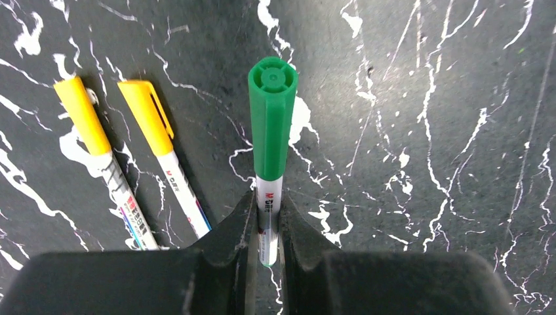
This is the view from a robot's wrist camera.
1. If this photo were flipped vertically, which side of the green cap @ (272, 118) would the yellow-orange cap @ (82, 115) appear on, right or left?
left
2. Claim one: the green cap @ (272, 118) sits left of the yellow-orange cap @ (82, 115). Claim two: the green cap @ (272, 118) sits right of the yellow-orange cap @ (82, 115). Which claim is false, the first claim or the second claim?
the first claim
